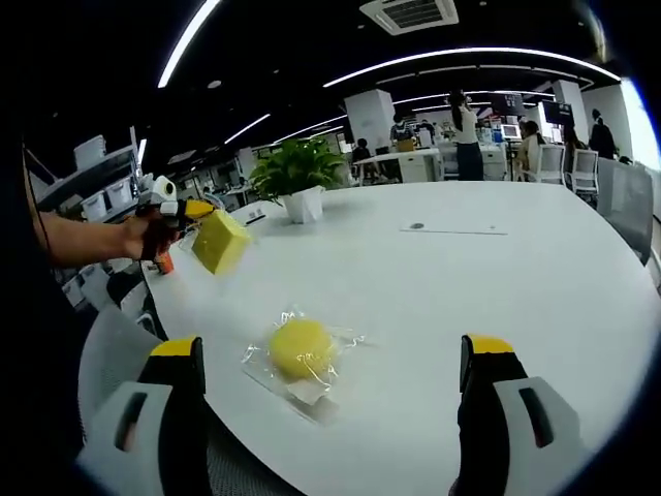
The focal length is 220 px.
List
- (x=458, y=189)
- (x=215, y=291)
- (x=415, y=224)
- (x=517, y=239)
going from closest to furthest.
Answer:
(x=517, y=239), (x=215, y=291), (x=415, y=224), (x=458, y=189)

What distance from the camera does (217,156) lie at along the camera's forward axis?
5.367 m

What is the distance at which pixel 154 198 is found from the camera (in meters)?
0.288

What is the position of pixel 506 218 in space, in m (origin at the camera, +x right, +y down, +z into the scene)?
(0.489, -0.071, 0.461)

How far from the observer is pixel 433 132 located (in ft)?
15.481

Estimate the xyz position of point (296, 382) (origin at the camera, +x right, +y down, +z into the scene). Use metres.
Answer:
(-0.043, 0.172, 0.227)

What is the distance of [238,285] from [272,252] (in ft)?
0.570

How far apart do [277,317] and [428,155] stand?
3075 mm

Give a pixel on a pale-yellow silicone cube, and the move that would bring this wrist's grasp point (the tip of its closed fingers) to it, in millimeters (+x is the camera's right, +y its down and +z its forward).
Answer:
(221, 241), offset (-176, -59, 168)

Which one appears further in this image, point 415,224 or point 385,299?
point 415,224

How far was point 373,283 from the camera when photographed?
1.285ft

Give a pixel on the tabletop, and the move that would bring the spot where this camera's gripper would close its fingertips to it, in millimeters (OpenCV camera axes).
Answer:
[496, 279], offset (269, 6, 163)

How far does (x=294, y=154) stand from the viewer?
2.373 feet

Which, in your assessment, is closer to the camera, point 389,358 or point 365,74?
point 389,358

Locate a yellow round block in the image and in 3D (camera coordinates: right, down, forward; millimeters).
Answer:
(301,347), at (-37, 125, 239)

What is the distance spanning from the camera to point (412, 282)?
36.0cm

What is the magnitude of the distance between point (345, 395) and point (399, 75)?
582.4 centimetres

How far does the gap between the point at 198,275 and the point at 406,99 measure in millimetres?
6807

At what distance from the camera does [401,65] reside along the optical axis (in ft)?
10.951

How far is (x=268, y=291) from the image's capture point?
17.81 inches
